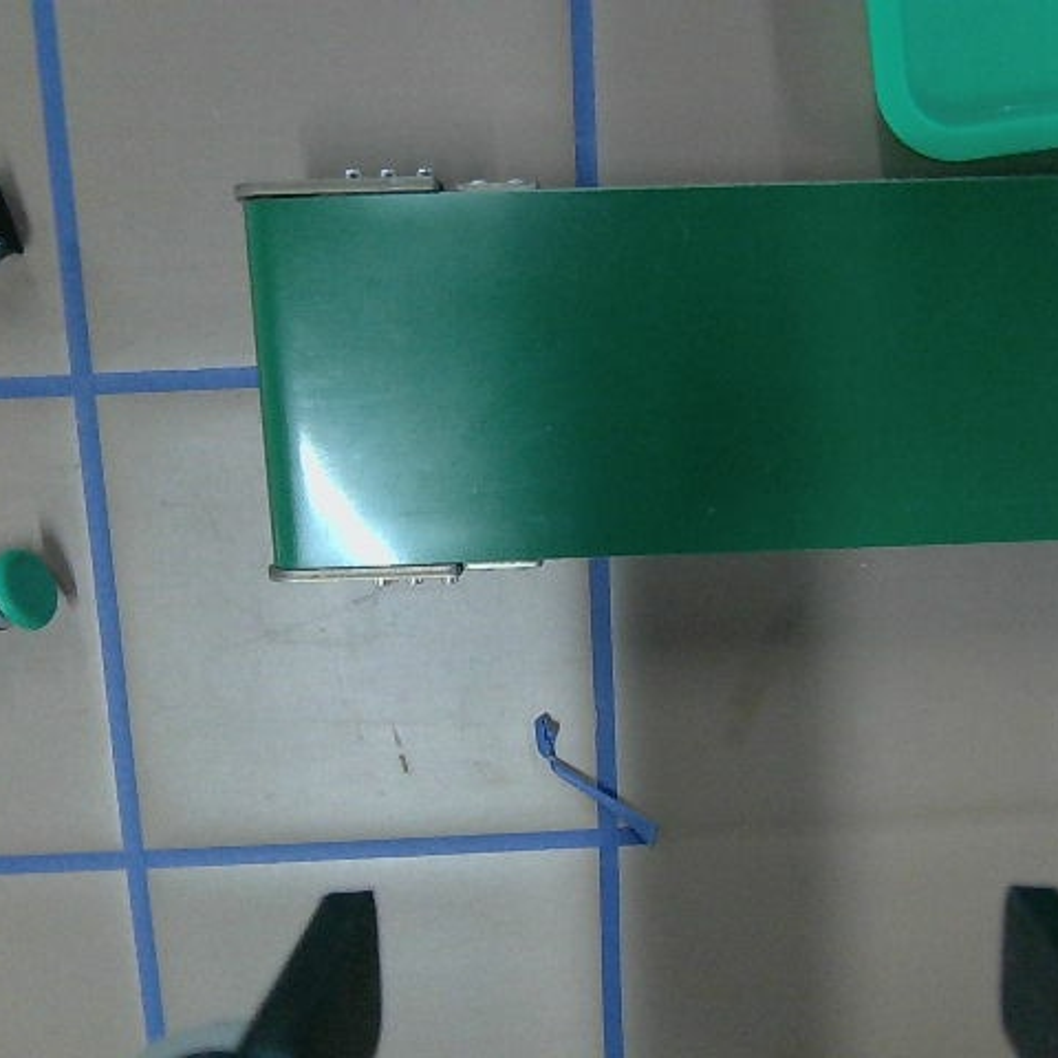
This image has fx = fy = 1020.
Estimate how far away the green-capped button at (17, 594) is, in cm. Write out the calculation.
True size ≈ 3.0 cm
Endpoints: (0, 612), (45, 567)
Apparent size = √((45 - 0)² + (612 - 567)²) = 64 px
Distance = focal length · true size / apparent size = 1020 · 3.0 / 64 = 47.8 cm
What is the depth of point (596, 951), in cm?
53.2
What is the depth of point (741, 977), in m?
0.538
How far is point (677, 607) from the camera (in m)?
0.506
